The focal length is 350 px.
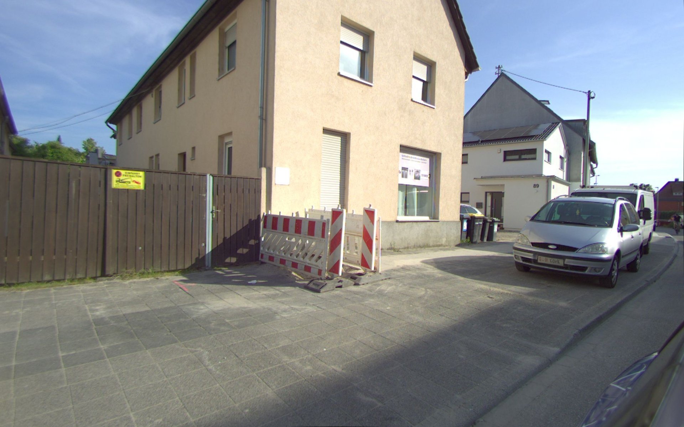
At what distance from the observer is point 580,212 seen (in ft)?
30.5

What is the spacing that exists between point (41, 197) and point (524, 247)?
27.4ft

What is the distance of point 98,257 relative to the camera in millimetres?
5540

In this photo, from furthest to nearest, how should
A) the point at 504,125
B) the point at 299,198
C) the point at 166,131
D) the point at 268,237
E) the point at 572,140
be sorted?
the point at 504,125 → the point at 572,140 → the point at 166,131 → the point at 299,198 → the point at 268,237

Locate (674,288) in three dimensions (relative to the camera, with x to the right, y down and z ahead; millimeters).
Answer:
(6710, 1523, 7047)

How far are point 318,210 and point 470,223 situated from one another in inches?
306

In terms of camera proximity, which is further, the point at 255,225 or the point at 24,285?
the point at 255,225

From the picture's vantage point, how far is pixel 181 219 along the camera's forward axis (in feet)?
20.8

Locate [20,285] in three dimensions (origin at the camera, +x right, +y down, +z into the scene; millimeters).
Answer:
(-4417, 1025, 4933)

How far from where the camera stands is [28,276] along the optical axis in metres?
5.18

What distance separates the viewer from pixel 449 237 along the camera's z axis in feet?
38.4

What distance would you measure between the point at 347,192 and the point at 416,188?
3.13 metres

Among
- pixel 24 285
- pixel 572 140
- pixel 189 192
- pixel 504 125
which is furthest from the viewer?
pixel 504 125

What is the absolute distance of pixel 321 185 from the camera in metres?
8.33

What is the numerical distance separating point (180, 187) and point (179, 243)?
96cm

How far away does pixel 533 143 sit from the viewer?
70.9 feet

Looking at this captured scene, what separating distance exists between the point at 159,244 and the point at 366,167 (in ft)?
17.0

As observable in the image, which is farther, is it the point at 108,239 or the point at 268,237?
the point at 268,237

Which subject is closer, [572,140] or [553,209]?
[553,209]

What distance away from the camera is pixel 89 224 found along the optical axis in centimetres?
543

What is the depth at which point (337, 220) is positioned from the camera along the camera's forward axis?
599 cm

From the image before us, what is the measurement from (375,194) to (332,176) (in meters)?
1.47

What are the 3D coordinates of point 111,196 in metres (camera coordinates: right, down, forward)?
(-3.59, -0.20, 5.63)
